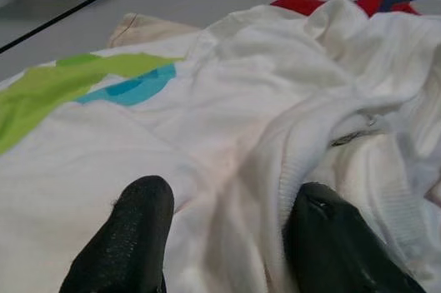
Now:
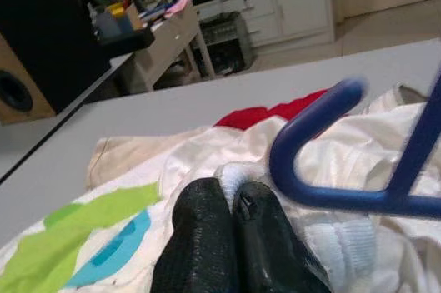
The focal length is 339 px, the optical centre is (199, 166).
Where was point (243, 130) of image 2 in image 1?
[299, 13]
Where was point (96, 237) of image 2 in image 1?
[112, 80]
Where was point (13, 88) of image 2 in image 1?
out of view
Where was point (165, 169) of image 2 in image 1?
[197, 42]
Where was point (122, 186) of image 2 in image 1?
[147, 52]
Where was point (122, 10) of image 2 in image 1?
out of view
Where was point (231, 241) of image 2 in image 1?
on the gripper
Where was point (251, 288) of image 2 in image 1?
on the gripper
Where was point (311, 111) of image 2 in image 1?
moved
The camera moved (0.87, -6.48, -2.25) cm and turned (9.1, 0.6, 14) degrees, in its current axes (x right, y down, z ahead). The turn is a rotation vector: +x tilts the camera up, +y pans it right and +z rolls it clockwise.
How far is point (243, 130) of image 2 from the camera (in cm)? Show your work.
In image 1: (299, 13)
Lens distortion: small
Corrected for the turn = (299, 13) rotated by (-9.1, -0.6, -14) degrees = (258, 56)
Disparity in y = 56 - 130 = -74 px
Pixels from centre = 56 - 166 = -110 px
Depth = (focal length * move down - pixels from centre * move ahead) / disparity = (339 * (-6.48) - (-110) * (-2.25)) / (-74) = (-2196.72 - 247.5) / (-74) = -2444.22 / (-74) = 33.0 cm
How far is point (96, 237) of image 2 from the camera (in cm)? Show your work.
In image 1: (112, 80)
Lens distortion: small
Corrected for the turn = (112, 80) rotated by (-9.1, -0.6, -14) degrees = (99, 158)
Disparity in y = 158 - 237 = -79 px
Pixels from centre = 158 - 166 = -8 px
Depth = (focal length * move down - pixels from centre * move ahead) / disparity = (339 * (-6.48) - (-8) * (-2.25)) / (-79) = (-2196.72 - 18) / (-79) = -2214.72 / (-79) = 28.0 cm
